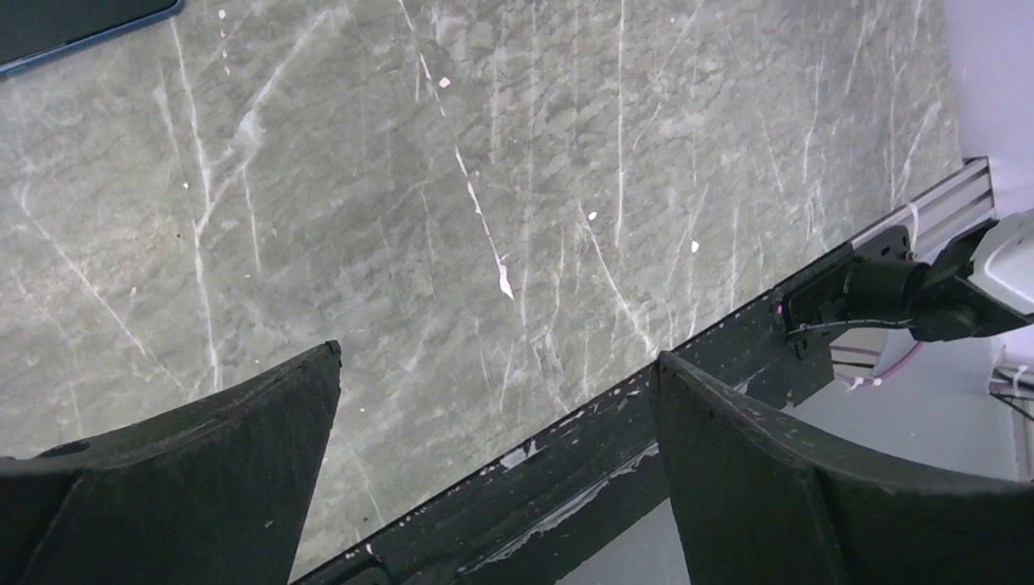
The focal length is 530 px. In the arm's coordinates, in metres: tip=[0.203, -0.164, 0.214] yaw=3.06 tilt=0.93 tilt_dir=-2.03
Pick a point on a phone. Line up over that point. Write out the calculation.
Phone: pixel (48, 27)
Spot straight below the gripper: (361, 307)
Offset right in the picture ≈ -0.149 m
Offset up in the picture ≈ 0.138 m
Picture right, in the arm's axes = (cos(yaw), sin(yaw)) = (cos(3.06), sin(3.06)) = (-0.997, 0.082)
Picture up, in the arm's axes = (-sin(yaw), cos(yaw)) = (-0.082, -0.997)
Move = offset right × picture right + offset up × picture up = -0.149 × (-0.997, 0.082) + 0.138 × (-0.082, -0.997) = (0.137, -0.150) m
Target = tip + move = (0.203, -0.164) + (0.137, -0.150) = (0.340, -0.314) m
Length of the move = √(0.137² + (-0.150)²) = 0.203 m
Lined up to begin with (within 0.02 m)? 0.203 ≥ 0.02, so no
